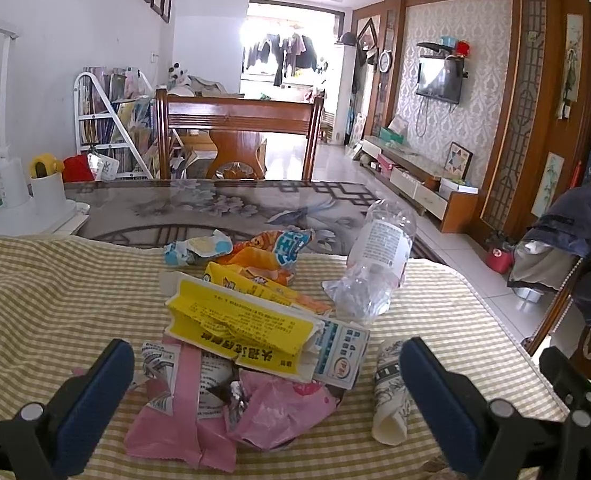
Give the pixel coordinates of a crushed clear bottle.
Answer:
(372, 266)

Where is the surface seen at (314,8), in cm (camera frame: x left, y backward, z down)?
(-39.9, -442.4, -381.9)

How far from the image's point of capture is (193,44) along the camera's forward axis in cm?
303.1

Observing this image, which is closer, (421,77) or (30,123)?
(30,123)

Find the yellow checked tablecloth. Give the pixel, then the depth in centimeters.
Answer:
[5,319], 23.8 centimeters

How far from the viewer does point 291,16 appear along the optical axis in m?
4.47

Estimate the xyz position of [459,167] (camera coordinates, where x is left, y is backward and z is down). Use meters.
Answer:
(-1.573, -2.789, -0.689)

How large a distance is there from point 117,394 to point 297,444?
0.20m

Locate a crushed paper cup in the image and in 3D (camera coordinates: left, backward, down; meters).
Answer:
(388, 394), at (-0.082, -0.251, 0.131)

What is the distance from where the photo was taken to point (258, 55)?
470.4 cm

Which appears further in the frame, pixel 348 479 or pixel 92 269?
pixel 92 269

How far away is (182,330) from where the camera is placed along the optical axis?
0.23 metres

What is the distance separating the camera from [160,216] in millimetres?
555

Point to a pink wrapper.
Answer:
(249, 410)

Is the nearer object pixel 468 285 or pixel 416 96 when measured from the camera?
pixel 468 285

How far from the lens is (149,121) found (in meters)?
1.46

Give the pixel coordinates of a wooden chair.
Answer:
(239, 139)

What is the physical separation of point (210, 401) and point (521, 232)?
2692 mm

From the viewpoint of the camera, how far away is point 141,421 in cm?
18.2

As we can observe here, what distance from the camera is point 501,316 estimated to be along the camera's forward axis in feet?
5.48

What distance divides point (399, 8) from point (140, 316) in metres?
4.58

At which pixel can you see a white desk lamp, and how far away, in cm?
(7,185), 40.3 cm

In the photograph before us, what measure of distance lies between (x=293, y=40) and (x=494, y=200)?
4098 millimetres
